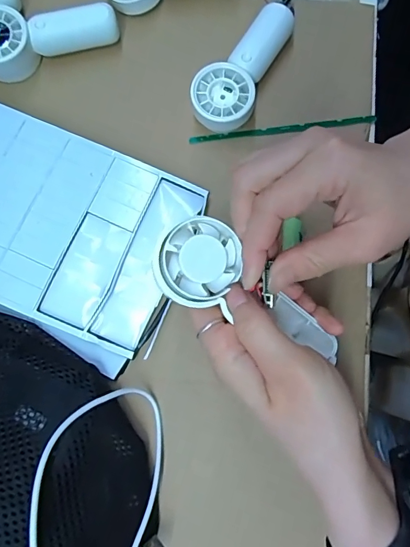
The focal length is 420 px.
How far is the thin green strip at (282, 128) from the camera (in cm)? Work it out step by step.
Opposite edges: (188, 141), (376, 118)
Physical span ~ 14.9 cm
Apparent span = sqrt((376 - 188)**2 + (141 - 118)**2) = 189 px
Depth = focal length * physical span / apparent span = 420 * 14.9 / 189 = 33.1 cm
